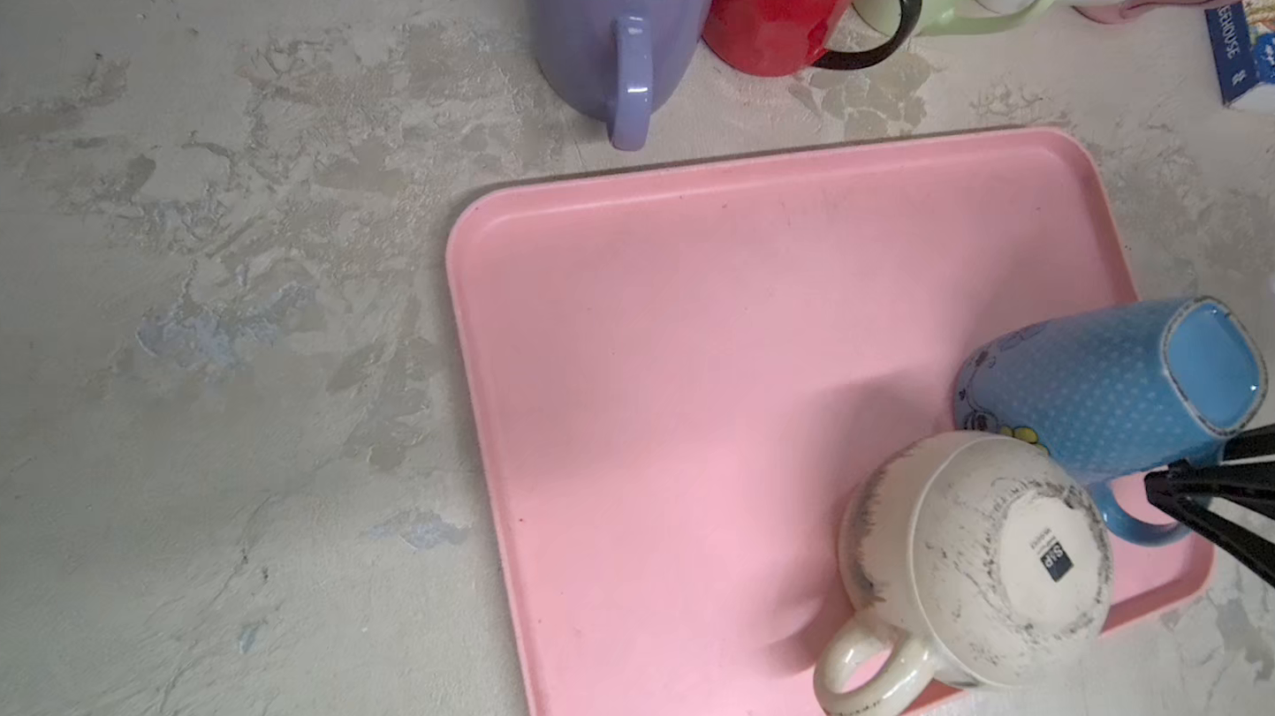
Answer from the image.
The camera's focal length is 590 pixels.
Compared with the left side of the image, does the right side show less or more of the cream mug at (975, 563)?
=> More
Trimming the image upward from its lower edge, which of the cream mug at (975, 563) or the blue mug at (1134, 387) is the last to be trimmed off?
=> The blue mug
